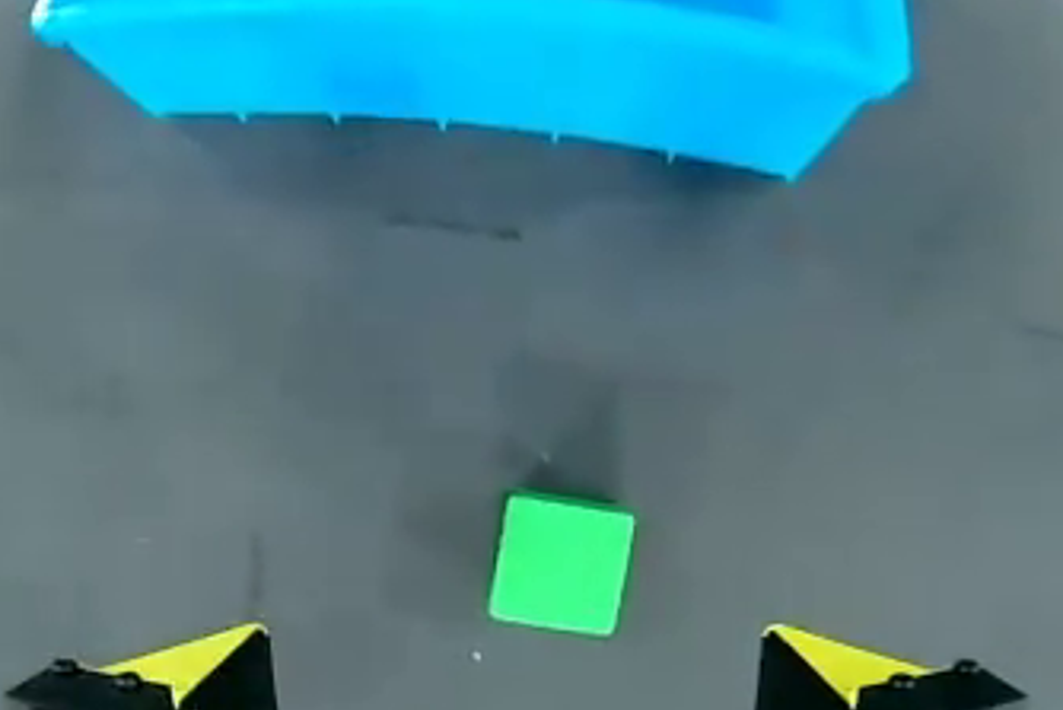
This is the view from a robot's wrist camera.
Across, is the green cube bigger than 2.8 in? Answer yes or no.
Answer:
no
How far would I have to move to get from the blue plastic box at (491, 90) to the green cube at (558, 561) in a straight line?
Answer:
about 4.7 in
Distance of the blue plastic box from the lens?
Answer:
about 6.5 in
